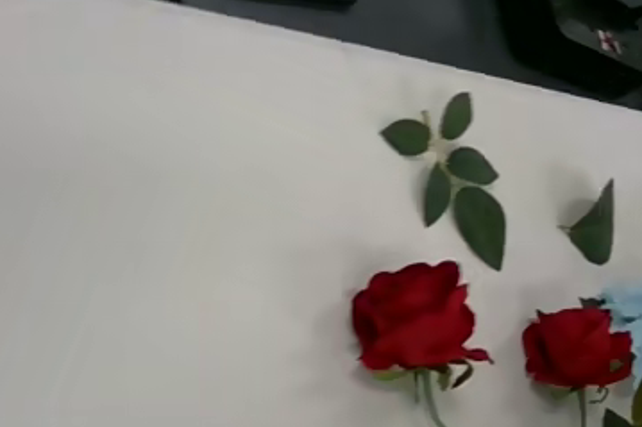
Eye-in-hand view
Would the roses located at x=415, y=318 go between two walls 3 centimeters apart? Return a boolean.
false

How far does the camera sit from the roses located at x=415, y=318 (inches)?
about 16.8 inches

